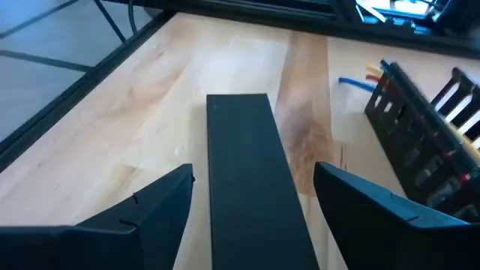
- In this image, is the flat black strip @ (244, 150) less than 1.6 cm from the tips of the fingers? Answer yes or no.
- no
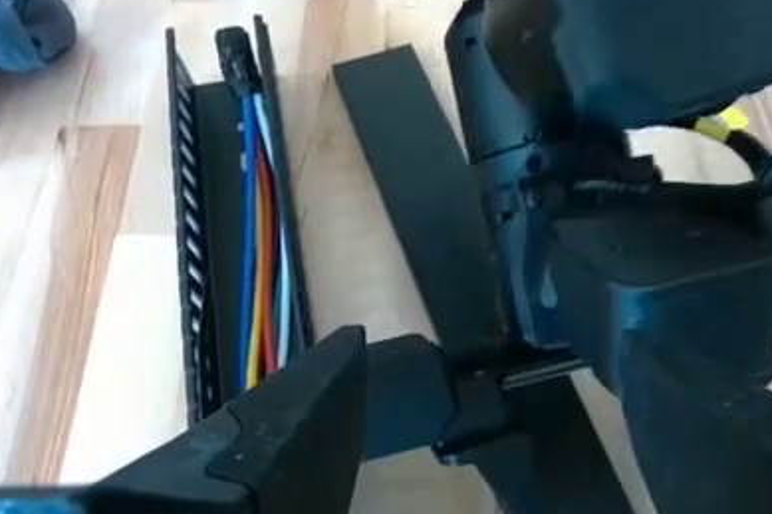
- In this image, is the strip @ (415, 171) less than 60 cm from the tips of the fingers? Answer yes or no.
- yes
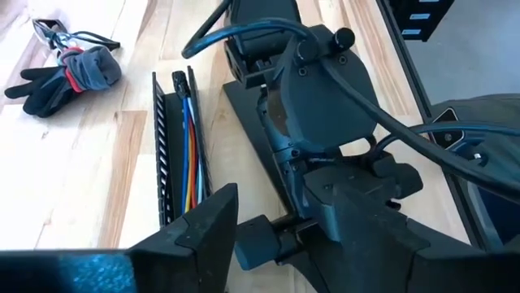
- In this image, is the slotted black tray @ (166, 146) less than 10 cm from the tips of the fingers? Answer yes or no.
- no
